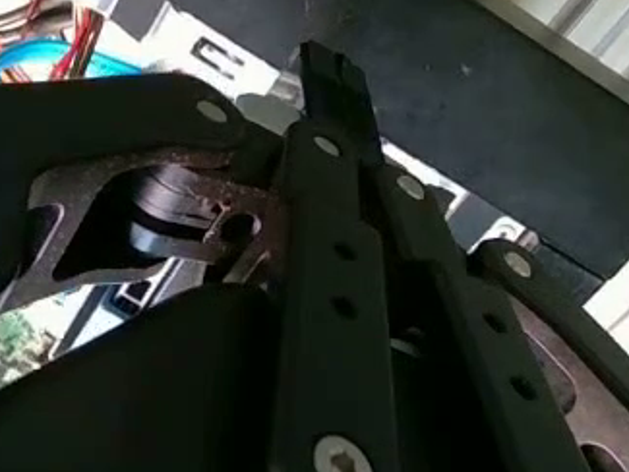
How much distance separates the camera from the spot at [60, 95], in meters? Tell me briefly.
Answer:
The spot at [60, 95] sits about 0.097 m away.
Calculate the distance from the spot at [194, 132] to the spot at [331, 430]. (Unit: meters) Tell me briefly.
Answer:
Approximately 0.052 m.
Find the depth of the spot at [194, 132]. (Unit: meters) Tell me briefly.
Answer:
The camera is 0.106 m from the spot at [194, 132].
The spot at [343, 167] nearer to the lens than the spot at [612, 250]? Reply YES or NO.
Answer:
YES
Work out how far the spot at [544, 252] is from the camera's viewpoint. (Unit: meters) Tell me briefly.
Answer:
0.179 m, roughly.
